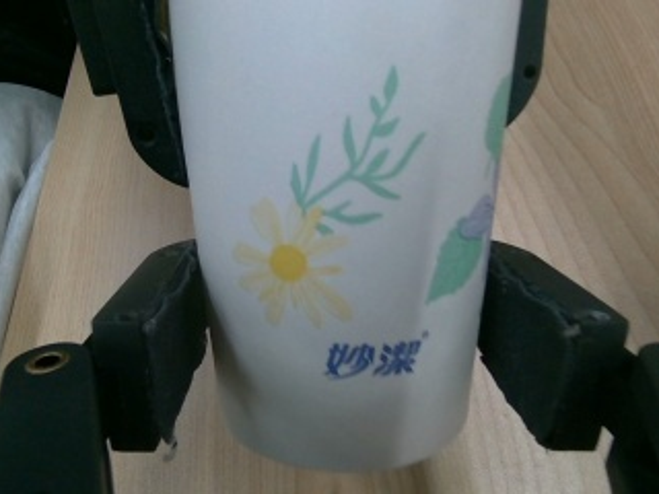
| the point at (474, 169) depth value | 6.7 centimetres |
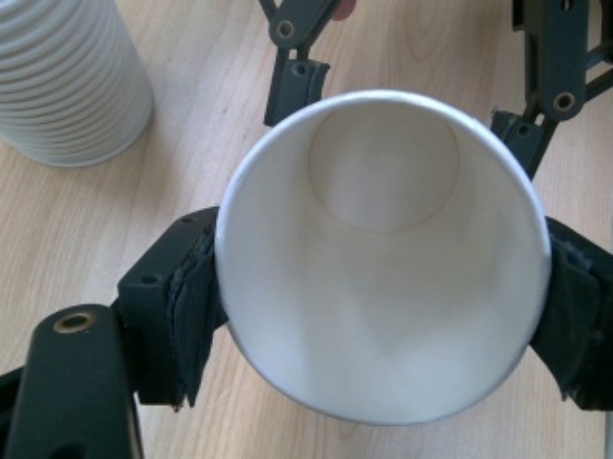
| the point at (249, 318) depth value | 9.0 centimetres |
